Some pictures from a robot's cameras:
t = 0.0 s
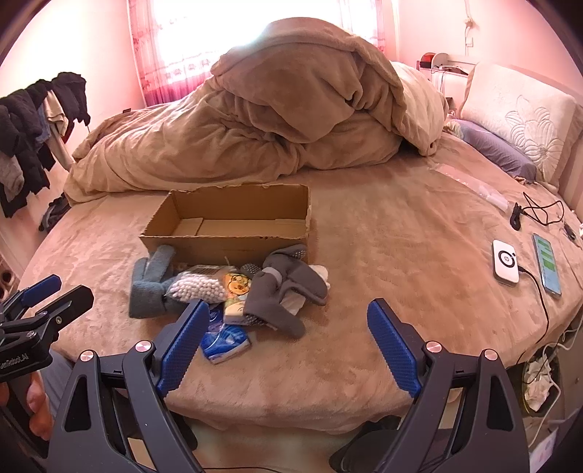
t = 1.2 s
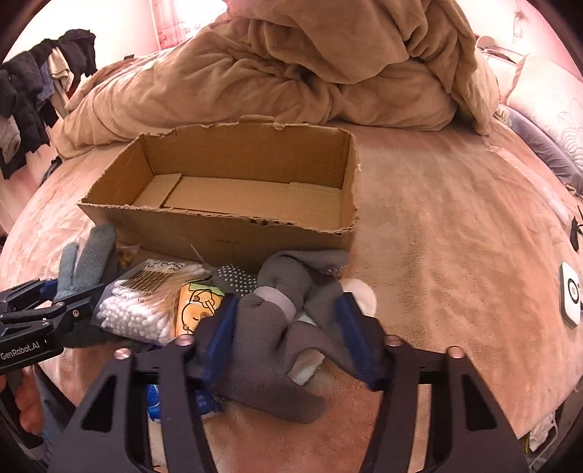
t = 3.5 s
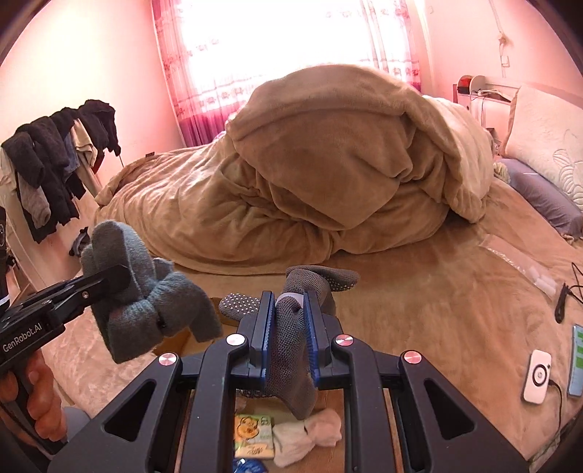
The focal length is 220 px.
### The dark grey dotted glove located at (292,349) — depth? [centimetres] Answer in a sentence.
The dark grey dotted glove located at (292,349) has a depth from the camera of 11.5 centimetres.

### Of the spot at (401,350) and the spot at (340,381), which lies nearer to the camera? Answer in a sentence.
The spot at (401,350) and the spot at (340,381) differ in depth, and the closer of them is the spot at (340,381).

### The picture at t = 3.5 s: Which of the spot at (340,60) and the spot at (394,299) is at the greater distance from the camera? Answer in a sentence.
Given the spot at (340,60) and the spot at (394,299), the farther one from the lens is the spot at (340,60).

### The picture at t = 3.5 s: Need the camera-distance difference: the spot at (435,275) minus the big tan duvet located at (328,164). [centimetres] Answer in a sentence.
The additional distance from the camera to the spot at (435,275), beyond the big tan duvet located at (328,164), is 9.6 centimetres.

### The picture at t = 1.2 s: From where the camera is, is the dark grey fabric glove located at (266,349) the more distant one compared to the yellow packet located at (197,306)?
no

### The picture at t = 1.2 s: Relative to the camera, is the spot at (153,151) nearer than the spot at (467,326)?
no

